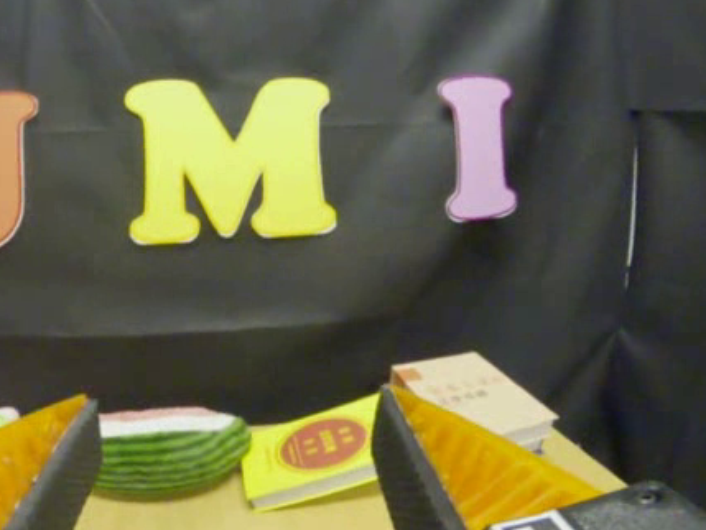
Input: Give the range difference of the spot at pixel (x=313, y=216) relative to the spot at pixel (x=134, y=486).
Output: approx. 282 millimetres
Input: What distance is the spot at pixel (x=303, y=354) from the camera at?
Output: approx. 903 millimetres
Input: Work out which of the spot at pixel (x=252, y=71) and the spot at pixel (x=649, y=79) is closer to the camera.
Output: the spot at pixel (x=252, y=71)
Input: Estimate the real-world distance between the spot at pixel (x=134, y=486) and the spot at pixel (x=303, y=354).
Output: approx. 406 millimetres
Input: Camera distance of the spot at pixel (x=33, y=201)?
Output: approx. 687 millimetres
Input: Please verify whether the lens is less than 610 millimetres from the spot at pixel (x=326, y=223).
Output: nope
